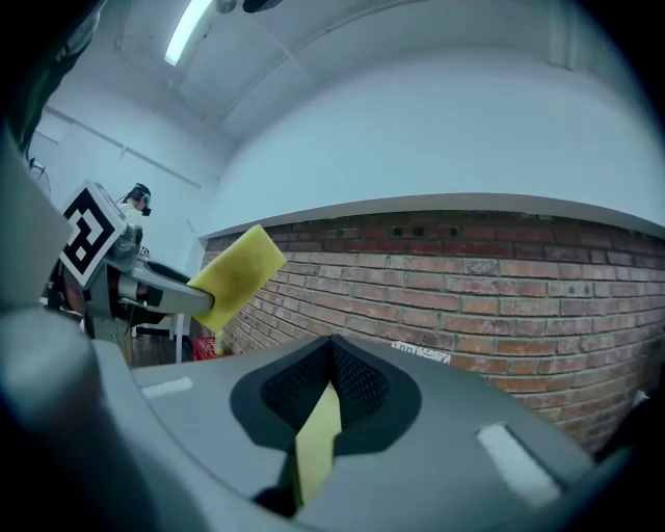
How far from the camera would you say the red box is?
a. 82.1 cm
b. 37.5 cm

a. 82.1 cm

